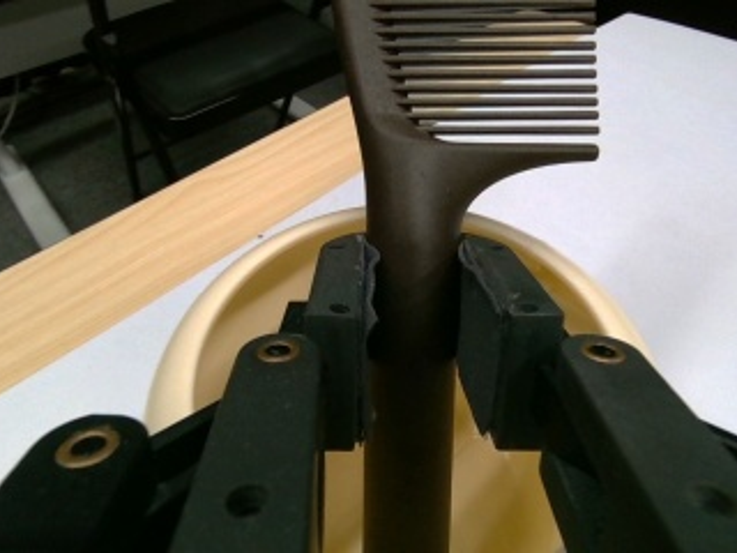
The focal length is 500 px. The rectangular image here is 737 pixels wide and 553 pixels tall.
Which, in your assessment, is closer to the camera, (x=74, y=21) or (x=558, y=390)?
(x=558, y=390)

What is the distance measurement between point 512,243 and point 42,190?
5.029 feet

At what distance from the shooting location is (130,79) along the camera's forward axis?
82.2 centimetres

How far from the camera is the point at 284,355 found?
0.073 metres

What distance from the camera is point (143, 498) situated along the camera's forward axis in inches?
2.40

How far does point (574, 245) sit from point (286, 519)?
230mm

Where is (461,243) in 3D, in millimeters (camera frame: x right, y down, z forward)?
(20, -7, 104)

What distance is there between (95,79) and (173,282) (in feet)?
5.731

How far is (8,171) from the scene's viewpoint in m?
1.293

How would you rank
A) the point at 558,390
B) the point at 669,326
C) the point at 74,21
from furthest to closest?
the point at 74,21 → the point at 669,326 → the point at 558,390

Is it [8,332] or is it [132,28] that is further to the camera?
[132,28]

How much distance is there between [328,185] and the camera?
1.027 ft

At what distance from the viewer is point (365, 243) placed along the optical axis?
10.3 centimetres

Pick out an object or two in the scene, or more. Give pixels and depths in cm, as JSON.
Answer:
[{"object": "dark brown comb", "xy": [413, 217], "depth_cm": 9.8}]

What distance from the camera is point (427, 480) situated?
104 mm

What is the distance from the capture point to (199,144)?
143.6 centimetres

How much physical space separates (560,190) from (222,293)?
22.3 centimetres

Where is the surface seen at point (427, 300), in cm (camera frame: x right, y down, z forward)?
(1.2, 0.5, 10.0)
